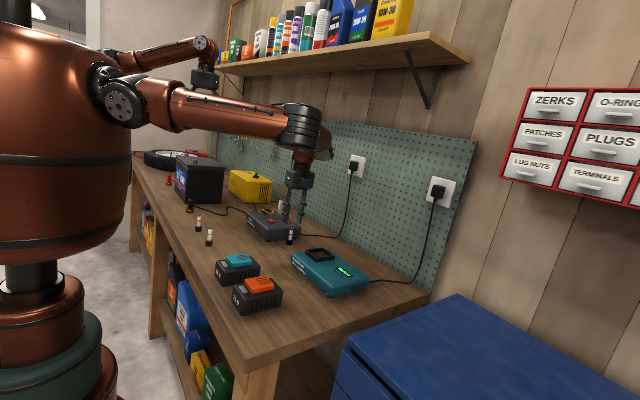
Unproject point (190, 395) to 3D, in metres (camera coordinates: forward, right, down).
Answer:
(1.116, -0.498, 0.752)

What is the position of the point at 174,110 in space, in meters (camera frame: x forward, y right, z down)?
(0.615, -0.309, -0.190)

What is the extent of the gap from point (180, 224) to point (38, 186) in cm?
56.0

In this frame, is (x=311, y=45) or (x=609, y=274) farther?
(x=311, y=45)

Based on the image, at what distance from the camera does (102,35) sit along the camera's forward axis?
2.191 m

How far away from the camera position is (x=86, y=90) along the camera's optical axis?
59.3 centimetres

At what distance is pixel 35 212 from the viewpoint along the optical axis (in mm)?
582

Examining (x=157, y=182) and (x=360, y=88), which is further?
(x=157, y=182)

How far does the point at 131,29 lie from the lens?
227.9 centimetres

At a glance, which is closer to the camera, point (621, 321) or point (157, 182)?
point (621, 321)

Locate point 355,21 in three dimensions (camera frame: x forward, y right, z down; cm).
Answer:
(98.6, 12.1, -60.7)

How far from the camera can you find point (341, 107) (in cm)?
132.9

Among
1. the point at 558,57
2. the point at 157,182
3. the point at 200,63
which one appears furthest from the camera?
the point at 157,182

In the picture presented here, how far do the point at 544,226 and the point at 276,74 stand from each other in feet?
5.160

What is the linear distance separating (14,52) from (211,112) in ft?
1.099

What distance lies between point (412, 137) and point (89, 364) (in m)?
1.213

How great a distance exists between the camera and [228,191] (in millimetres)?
1709

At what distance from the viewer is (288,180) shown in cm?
103.3

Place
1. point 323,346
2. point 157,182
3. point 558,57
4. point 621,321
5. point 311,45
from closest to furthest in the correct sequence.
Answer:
point 621,321 → point 558,57 → point 311,45 → point 323,346 → point 157,182

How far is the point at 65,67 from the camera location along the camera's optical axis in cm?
56.6

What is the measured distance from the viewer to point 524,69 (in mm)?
766

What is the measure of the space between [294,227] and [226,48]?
189.1 centimetres

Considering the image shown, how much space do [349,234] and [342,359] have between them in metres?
0.690
